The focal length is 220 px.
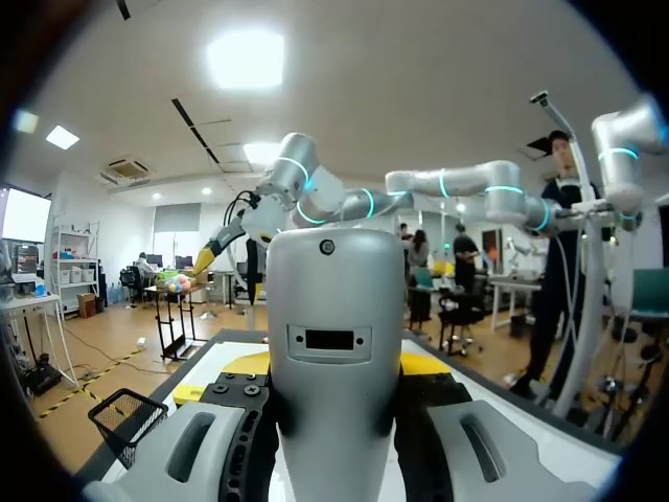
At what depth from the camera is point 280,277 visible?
0.072 m

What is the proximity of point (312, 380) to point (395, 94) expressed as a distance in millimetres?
2400

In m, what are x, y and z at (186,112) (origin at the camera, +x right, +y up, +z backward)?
(-1.678, 1.607, -1.581)

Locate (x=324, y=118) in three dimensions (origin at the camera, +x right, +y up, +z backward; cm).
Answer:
(-17.5, 162.0, -218.6)

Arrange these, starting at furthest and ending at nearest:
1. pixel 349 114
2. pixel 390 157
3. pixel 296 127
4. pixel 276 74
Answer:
pixel 390 157 > pixel 296 127 > pixel 349 114 > pixel 276 74

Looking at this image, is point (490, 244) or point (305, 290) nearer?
point (305, 290)

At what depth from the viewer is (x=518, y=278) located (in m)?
2.698

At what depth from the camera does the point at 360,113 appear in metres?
2.081

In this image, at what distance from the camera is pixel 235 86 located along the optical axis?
4.689 ft

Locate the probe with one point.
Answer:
(335, 346)

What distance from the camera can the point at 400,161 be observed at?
3243mm

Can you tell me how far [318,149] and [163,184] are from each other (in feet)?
10.357

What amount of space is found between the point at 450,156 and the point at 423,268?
1.883 meters

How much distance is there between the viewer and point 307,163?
1.485 ft

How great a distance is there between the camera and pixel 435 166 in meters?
3.297

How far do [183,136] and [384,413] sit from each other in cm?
327.6

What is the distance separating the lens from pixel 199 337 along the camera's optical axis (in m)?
2.306

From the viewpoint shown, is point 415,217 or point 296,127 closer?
point 296,127
